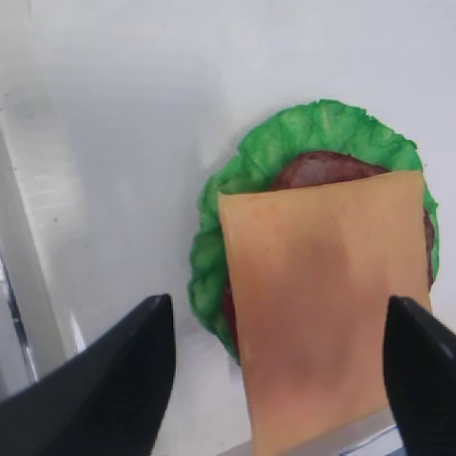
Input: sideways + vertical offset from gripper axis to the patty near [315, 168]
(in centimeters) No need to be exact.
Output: right 1 cm, then up 2 cm
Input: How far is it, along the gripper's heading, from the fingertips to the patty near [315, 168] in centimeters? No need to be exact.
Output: 6 cm
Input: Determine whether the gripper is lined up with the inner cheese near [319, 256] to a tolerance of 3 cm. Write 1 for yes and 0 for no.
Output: 1
